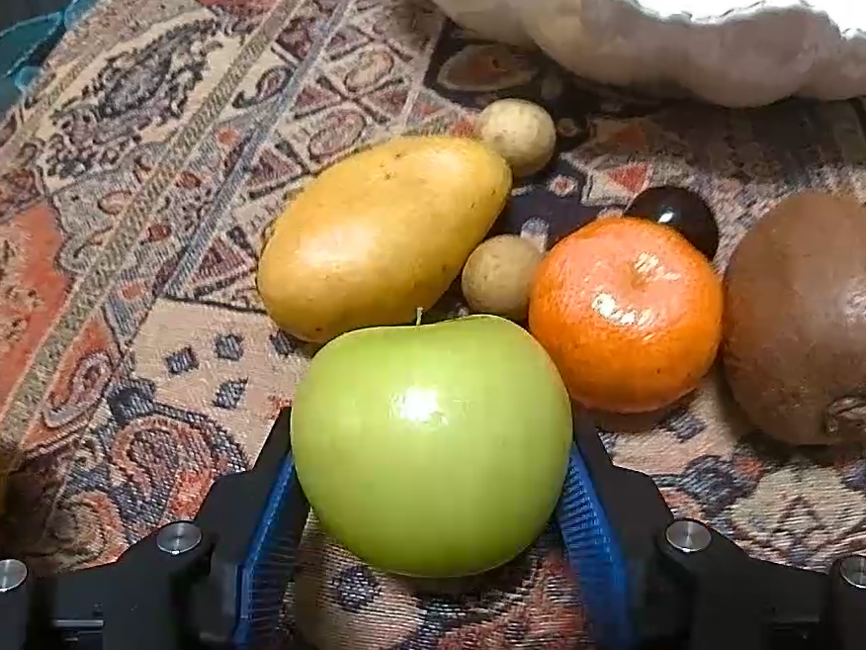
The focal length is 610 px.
**If crop_x is updated from the dark fruit at pixel 681,210's center x to the mango's center x, does the crop move toward the right or left?**
left

**If the robot turned its wrist camera as little as possible so that the dark fruit at pixel 681,210 just slipped out of view, would it turn left or right?**
left

**Sweeping the kiwi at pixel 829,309 closer to the green apple: fingers go on which side of the kiwi, left or right, in the camera view?**
right

**Moving the dark fruit at pixel 681,210 and the green apple only sideways so that one eclipses the other as seen from the camera, which does the eclipsing, the dark fruit at pixel 681,210 or the green apple?**
the green apple

**Would the kiwi need a longer hook than the dark fruit at pixel 681,210 to pull it in to the camera?**
no

**To set a block down between the mango and the kiwi in the image, which side of the mango should it go on, right or left?**
right

